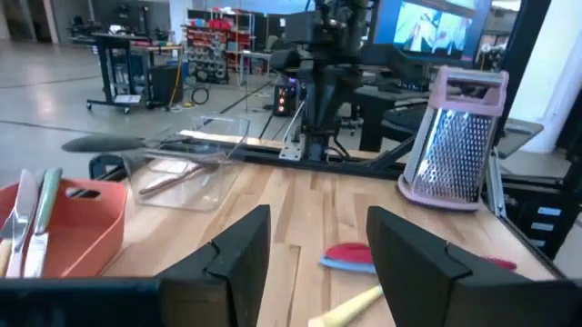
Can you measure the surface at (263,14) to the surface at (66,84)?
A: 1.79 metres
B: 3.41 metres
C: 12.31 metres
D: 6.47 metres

B

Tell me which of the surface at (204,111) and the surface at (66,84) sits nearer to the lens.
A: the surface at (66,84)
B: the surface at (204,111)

B

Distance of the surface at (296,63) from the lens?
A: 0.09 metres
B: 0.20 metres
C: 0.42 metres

C

